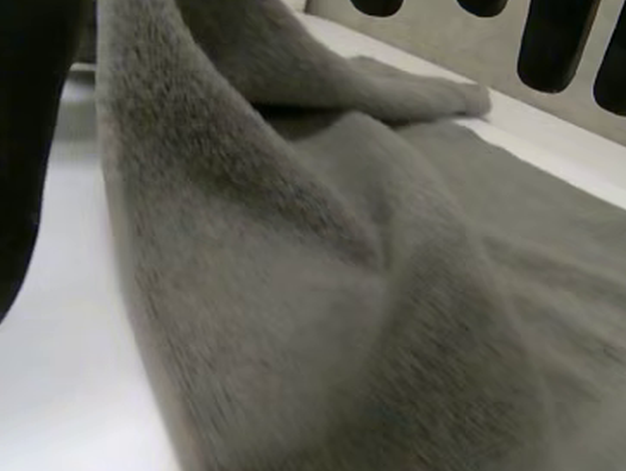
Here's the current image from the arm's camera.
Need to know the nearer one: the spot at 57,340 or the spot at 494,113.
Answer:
the spot at 57,340
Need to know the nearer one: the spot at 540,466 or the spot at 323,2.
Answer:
the spot at 540,466
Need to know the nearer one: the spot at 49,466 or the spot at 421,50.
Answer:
the spot at 49,466
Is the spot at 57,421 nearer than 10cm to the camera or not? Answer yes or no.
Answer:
no
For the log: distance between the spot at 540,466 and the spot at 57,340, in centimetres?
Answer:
17.5cm
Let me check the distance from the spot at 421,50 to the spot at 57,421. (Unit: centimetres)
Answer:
73.4cm
